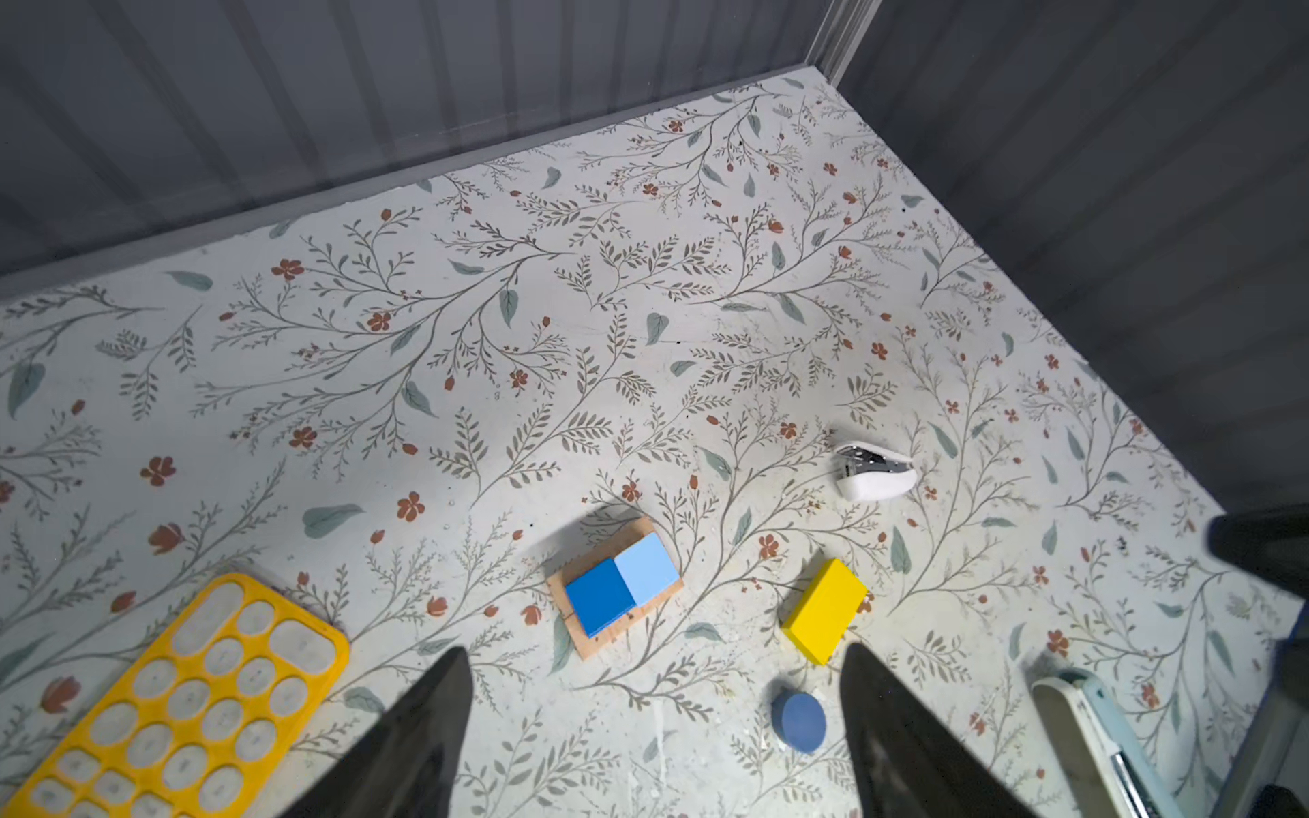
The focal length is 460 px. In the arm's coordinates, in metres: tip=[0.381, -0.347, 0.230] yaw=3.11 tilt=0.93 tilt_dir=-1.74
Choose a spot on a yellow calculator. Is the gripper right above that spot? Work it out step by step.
Yellow calculator: at (178, 694)
Spot straight below the gripper: (588, 660)
Offset right in the image ≈ -0.203 m
Offset up in the image ≈ -0.012 m
Image right, in the arm's axes = (cos(yaw), sin(yaw)) = (cos(3.11), sin(3.11)) = (-1.000, 0.032)
Image up, in the arm's axes = (-sin(yaw), cos(yaw)) = (-0.032, -1.000)
Move = offset right × image right + offset up × image up = -0.203 × (-1.000, 0.032) + (-0.012) × (-0.032, -1.000) = (0.203, 0.006) m
Goal = tip + move = (0.381, -0.347) + (0.203, 0.006) = (0.584, -0.341) m
Length of the move = √(0.203² + 0.006²) = 0.203 m
Lined up (within 0.02 m)? 0.203 ≥ 0.02, so no
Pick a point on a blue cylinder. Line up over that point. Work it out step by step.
Blue cylinder: at (798, 721)
Spot straight below the gripper: (588, 660)
Offset right in the image ≈ 0.129 m
Offset up in the image ≈ -0.033 m
Image right, in the arm's axes = (cos(yaw), sin(yaw)) = (cos(3.11), sin(3.11)) = (-1.000, 0.032)
Image up, in the arm's axes = (-sin(yaw), cos(yaw)) = (-0.032, -1.000)
Move = offset right × image right + offset up × image up = 0.129 × (-1.000, 0.032) + (-0.033) × (-0.032, -1.000) = (-0.128, 0.037) m
Goal = tip + move = (0.381, -0.347) + (-0.128, 0.037) = (0.253, -0.310) m
Length of the move = √((-0.128)² + 0.037²) = 0.133 m
Lined up before moving (within 0.02 m)? 0.133 ≥ 0.02, so no
